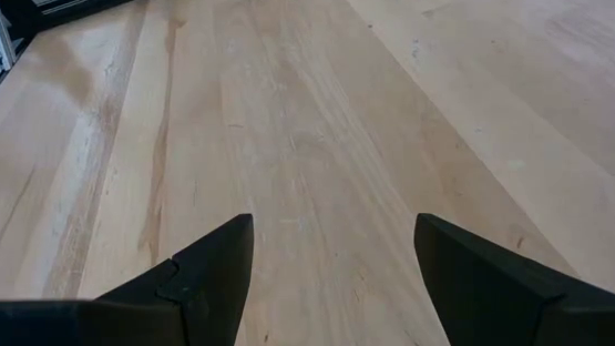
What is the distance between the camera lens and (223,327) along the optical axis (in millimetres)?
79

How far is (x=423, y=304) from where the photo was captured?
15.8 centimetres

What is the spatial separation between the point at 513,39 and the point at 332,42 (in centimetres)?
14.0

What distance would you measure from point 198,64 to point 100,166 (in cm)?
13.6

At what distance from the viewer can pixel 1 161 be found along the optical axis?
30.8 cm

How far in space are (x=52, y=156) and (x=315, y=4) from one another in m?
0.290

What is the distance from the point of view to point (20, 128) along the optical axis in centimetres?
34.2

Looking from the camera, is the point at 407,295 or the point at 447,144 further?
the point at 447,144

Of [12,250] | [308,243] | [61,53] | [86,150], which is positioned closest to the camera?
[308,243]

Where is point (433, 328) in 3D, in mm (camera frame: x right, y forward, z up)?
(52, 151, -65)

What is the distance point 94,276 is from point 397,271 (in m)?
0.170

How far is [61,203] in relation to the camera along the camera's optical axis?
25.3cm

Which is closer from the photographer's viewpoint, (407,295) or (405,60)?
(407,295)

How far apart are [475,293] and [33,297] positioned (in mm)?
238

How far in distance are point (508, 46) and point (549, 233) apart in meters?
0.156

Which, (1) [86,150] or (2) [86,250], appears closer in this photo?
(2) [86,250]

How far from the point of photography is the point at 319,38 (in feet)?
1.074

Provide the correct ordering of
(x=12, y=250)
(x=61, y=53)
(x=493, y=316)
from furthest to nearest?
(x=61, y=53) → (x=12, y=250) → (x=493, y=316)

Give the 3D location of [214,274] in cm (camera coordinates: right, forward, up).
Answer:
(-1.9, 7.2, -2.0)

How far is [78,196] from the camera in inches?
10.00

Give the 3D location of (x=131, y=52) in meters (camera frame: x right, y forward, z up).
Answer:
(-0.203, 0.402, 0.139)

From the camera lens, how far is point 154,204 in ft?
0.762

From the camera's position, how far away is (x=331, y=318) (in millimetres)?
162
